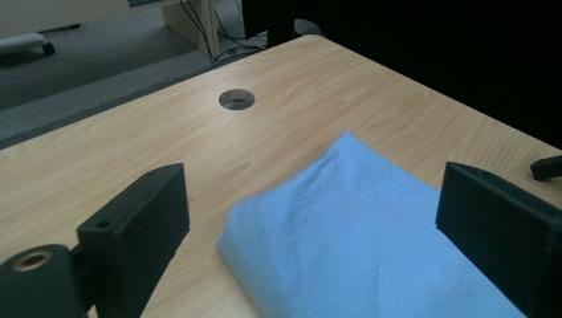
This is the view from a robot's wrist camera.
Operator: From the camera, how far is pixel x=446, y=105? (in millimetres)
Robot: 416 millimetres
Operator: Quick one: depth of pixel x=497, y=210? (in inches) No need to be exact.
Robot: 3 inches
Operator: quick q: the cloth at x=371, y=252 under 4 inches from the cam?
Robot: no
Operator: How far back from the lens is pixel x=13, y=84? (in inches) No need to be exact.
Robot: 54 inches
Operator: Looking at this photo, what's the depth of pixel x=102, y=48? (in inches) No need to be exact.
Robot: 65 inches
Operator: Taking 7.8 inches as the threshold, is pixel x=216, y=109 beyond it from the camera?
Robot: yes
